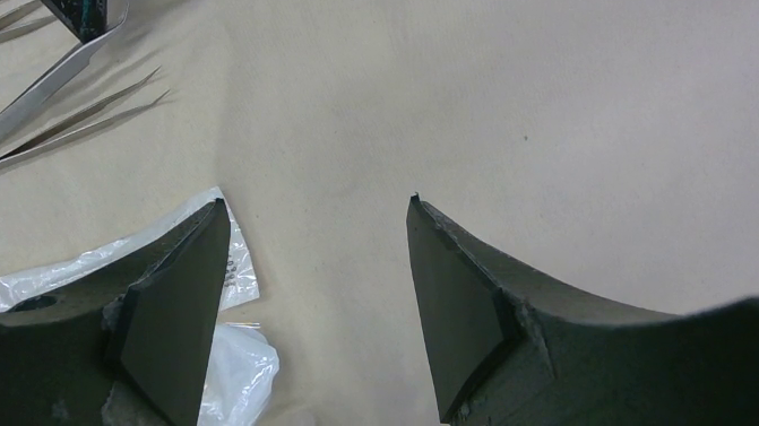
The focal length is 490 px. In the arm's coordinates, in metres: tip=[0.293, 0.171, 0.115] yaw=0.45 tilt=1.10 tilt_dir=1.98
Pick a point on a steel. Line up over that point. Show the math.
Steel: at (19, 112)
Where the gripper would land: (301, 230)
Gap right in the picture ≈ -0.146 m
Gap up in the picture ≈ 0.059 m
Picture right, in the arm's axes = (cos(yaw), sin(yaw)) = (cos(0.45), sin(0.45)) = (0.900, 0.435)
Picture up, in the arm's axes = (-sin(yaw), cos(yaw)) = (-0.435, 0.900)
Move = gap right × picture right + gap up × picture up = -0.146 × (0.900, 0.435) + 0.059 × (-0.435, 0.900) = (-0.157, -0.010) m
New position = tip + move = (0.293, 0.171) + (-0.157, -0.010) = (0.136, 0.161) m
Length of the move = √((-0.157)² + (-0.010)²) = 0.157 m
Lined up already (within 0.02 m)? 0.157 ≥ 0.02, so no
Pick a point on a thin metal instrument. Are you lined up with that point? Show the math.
Thin metal instrument: at (53, 137)
Where the gripper would land: (301, 230)
Gap right in the picture ≈ -0.128 m
Gap up in the picture ≈ 0.046 m
Picture right, in the arm's axes = (cos(yaw), sin(yaw)) = (cos(0.45), sin(0.45)) = (0.900, 0.435)
Picture up, in the arm's axes = (-sin(yaw), cos(yaw)) = (-0.435, 0.900)
Move = gap right × picture right + gap up × picture up = -0.128 × (0.900, 0.435) + 0.046 × (-0.435, 0.900) = (-0.135, -0.014) m
New position = tip + move = (0.293, 0.171) + (-0.135, -0.014) = (0.158, 0.157) m
Length of the move = √((-0.135)² + (-0.014)²) = 0.136 m
Lined up (within 0.02 m)? 0.136 ≥ 0.02, so no
